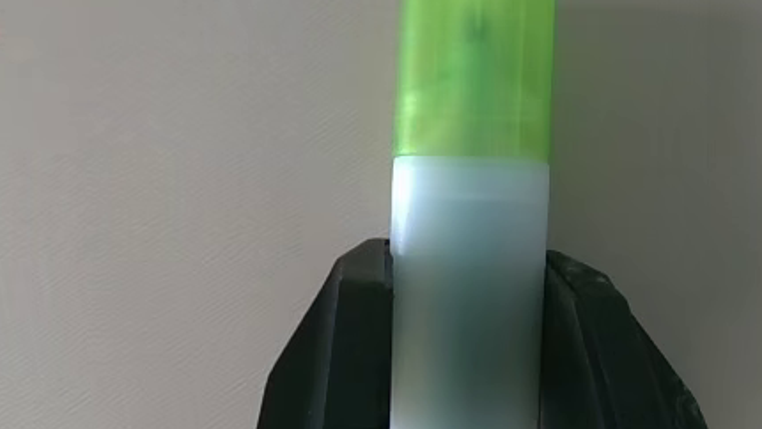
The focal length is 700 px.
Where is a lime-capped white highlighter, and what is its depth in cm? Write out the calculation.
Position in the image: (477, 23)
Edge pixels: (390, 245), (544, 251)
Span in the image = √((544 − 390)² + (251 − 245)²) = 154 px
Real span ≈ 2.3 cm
Depth = focal length × real span / span in the image = 700 × 2.3 / 154 = 10.5 cm
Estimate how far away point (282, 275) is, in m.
0.13
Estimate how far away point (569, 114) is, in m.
0.13
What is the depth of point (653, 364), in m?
0.09
